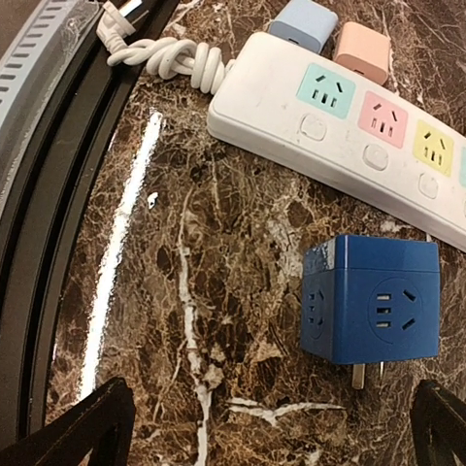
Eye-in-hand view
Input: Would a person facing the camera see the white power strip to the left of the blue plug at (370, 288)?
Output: No
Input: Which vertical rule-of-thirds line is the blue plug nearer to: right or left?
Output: Right
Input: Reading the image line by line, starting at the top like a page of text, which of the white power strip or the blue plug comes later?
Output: The blue plug
